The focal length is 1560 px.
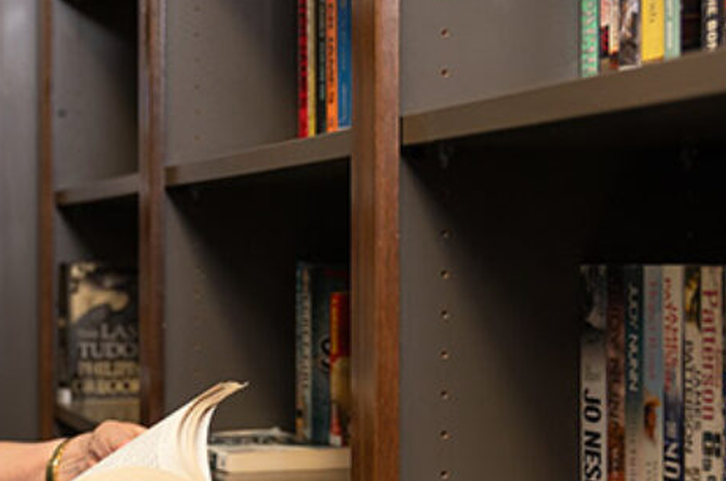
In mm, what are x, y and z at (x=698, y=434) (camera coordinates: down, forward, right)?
(143, 1167, 244)

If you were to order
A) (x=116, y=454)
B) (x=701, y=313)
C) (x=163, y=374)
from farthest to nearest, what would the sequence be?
(x=163, y=374) → (x=116, y=454) → (x=701, y=313)

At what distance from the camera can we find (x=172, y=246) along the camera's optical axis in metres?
2.02

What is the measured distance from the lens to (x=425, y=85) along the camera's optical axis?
1.28m

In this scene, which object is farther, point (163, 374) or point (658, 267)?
point (163, 374)

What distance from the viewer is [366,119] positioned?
1.29 meters

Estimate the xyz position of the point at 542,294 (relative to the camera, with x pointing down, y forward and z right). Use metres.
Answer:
(0.04, 1.30, 0.15)

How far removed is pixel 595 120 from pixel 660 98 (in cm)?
14

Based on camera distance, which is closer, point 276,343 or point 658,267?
point 658,267

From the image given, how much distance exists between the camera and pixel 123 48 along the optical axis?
3.00 meters

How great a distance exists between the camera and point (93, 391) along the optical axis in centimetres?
258

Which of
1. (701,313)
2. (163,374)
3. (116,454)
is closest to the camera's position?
(701,313)

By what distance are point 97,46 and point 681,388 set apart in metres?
1.98

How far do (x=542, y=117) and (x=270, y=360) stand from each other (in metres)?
1.08

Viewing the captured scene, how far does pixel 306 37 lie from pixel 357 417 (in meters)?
0.76

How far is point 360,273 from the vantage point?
130 centimetres

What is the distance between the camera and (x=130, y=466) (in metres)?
1.27

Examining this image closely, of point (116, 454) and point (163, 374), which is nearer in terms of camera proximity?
point (116, 454)

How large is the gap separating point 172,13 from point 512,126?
1018 millimetres

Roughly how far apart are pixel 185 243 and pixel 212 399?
23.8 inches

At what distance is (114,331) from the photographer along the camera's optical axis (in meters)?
2.59

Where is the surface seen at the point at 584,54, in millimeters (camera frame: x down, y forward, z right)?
(-152, 1321, 181)

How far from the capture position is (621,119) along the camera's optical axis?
1046mm
